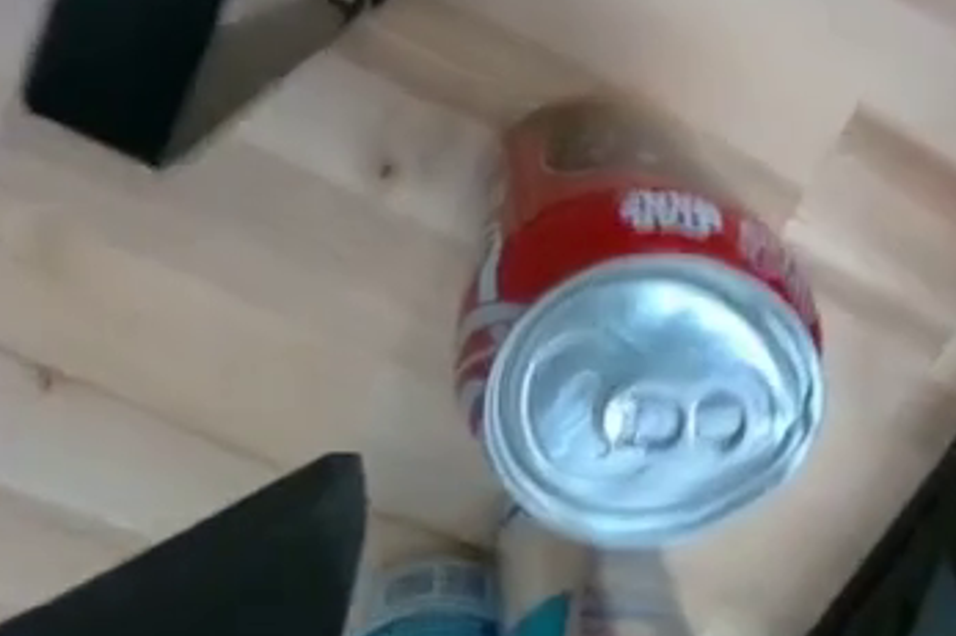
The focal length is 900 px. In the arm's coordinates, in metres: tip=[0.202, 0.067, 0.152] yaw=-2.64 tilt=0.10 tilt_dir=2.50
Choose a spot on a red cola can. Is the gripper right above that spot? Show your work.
Red cola can: at (648, 381)
Going straight down, the gripper lands at: (646, 367)
Error right in the picture ≈ 0.000 m
Error up in the picture ≈ -0.002 m
Picture right, in the arm's axes = (cos(yaw), sin(yaw)) = (cos(-2.64), sin(-2.64)) = (-0.877, -0.481)
Picture up, in the arm's axes = (-sin(yaw), cos(yaw)) = (0.481, -0.877)
Move = error right × picture right + error up × picture up = 0.000 × (-0.877, -0.481) + (-0.002) × (0.481, -0.877) = (-0.001, 0.002) m
Goal = tip + move = (0.202, 0.067) + (-0.001, 0.002) = (0.201, 0.069) m
Distance to move = √((-0.001)² + 0.002²) = 0.002 m
Lined up (within 0.02 m)? 0.002 < 0.02, so yes
